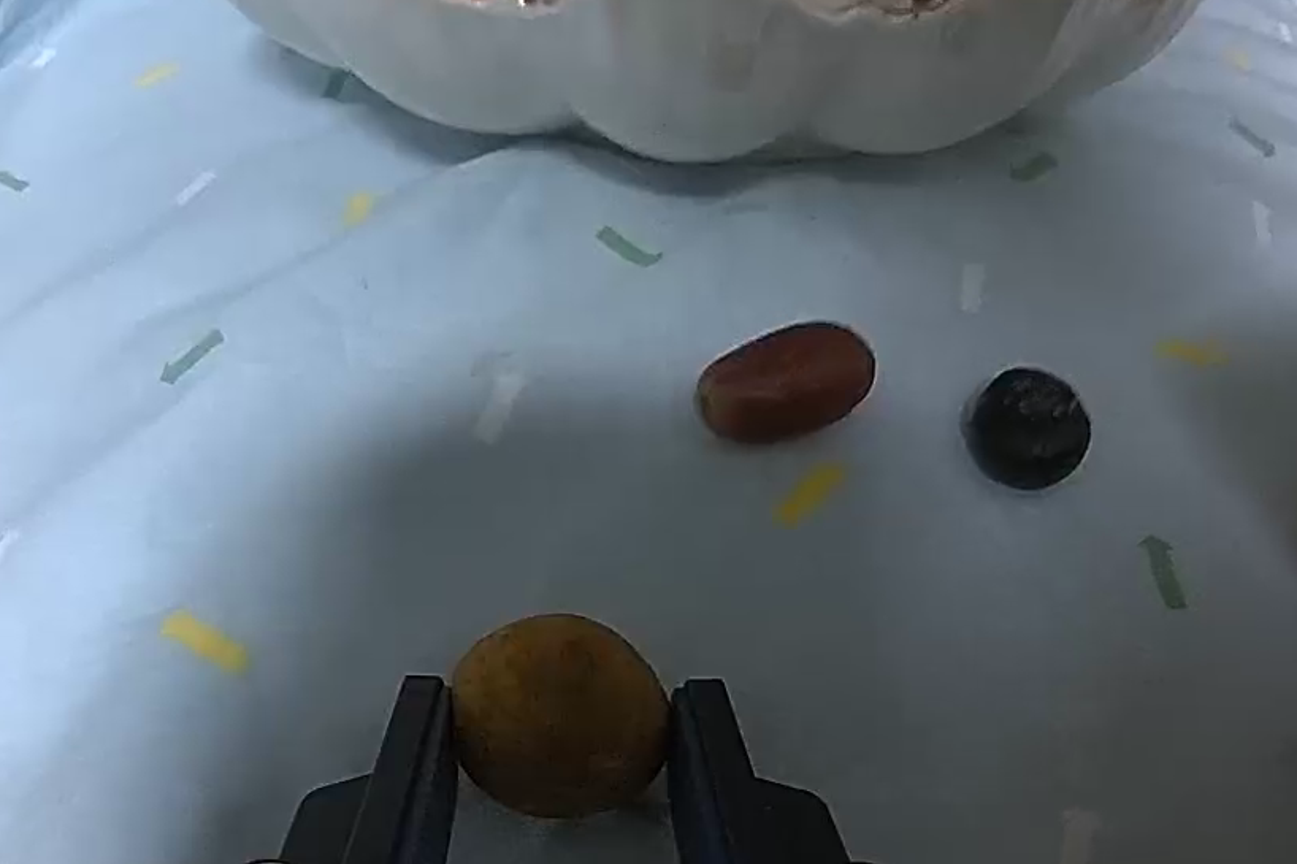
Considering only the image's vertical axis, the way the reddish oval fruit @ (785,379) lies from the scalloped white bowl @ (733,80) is down.
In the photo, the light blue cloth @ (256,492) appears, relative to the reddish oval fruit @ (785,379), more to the left.
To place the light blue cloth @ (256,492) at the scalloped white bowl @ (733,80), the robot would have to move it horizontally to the right in the image.
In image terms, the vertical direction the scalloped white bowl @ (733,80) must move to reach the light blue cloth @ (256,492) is down.
